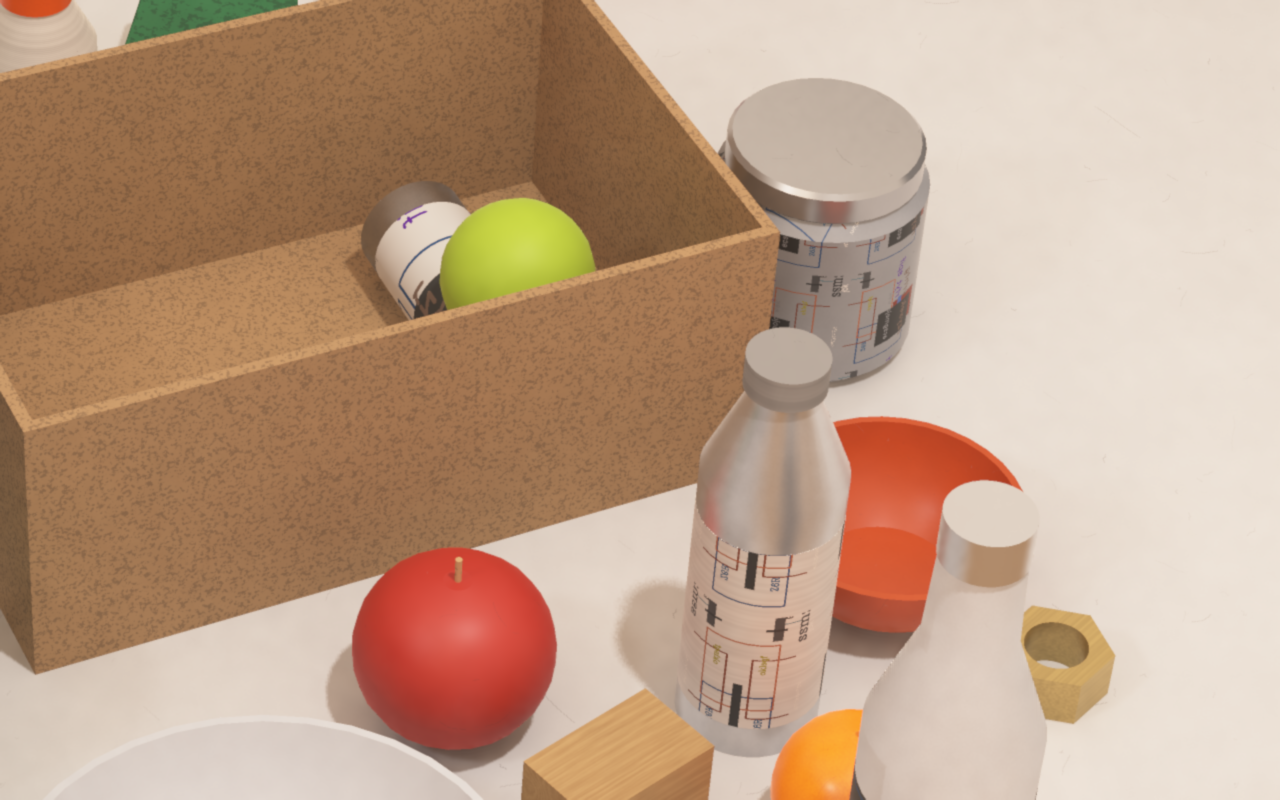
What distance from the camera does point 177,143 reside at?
62.16 inches

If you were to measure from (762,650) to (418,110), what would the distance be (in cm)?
33.5

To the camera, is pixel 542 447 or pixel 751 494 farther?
pixel 542 447

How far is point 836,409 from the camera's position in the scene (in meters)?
1.589

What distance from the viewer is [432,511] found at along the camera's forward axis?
4.888 feet

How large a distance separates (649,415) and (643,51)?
30.0 centimetres

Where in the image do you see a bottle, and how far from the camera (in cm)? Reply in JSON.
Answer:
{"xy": [764, 553], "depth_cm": 137.2}

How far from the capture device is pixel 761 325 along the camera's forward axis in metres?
1.509

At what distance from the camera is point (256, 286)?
1618mm

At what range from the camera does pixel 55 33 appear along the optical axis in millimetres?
1589

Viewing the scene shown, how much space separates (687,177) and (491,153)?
15.3cm

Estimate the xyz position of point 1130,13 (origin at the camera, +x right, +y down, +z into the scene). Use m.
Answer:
(0.226, -0.178, 1.812)

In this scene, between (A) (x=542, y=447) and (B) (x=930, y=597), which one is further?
(A) (x=542, y=447)

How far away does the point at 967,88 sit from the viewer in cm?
176.0

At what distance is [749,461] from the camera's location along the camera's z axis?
1.357m

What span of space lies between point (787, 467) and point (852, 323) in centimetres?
22.9

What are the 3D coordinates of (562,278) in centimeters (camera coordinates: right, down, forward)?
(-3.0, -4.6, 149.7)

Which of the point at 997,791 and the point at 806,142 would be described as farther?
the point at 806,142
